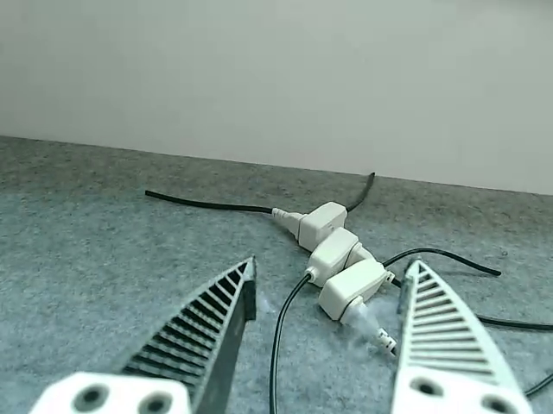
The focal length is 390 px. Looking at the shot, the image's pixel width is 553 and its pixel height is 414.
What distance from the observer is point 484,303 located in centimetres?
31.3

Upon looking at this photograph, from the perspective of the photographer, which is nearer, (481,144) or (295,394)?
(295,394)

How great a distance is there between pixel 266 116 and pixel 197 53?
3.90 inches

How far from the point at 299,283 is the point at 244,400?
0.09 meters

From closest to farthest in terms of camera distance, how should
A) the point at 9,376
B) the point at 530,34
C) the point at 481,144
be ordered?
the point at 9,376
the point at 530,34
the point at 481,144

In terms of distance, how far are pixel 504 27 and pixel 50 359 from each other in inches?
18.94

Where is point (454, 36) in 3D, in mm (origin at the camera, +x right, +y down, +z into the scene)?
(181, -174, 398)

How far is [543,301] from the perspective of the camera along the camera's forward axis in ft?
1.06

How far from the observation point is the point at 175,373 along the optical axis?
78 mm

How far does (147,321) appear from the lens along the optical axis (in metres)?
0.26

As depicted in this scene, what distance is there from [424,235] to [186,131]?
0.939 ft

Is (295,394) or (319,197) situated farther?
(319,197)

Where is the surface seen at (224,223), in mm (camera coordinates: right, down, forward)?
(-49, 15, 363)

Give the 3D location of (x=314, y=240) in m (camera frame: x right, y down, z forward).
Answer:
(0.032, 0.028, 0.330)

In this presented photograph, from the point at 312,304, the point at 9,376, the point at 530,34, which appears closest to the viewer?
the point at 9,376

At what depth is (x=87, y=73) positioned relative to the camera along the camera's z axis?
0.42 metres

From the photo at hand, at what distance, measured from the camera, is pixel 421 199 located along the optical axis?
444 mm

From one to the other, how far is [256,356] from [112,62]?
0.34m

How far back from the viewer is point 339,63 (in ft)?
1.36

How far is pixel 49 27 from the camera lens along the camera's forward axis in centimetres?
39.9

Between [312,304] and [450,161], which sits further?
[450,161]

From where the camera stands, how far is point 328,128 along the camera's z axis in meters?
0.45

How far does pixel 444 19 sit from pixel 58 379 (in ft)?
1.45
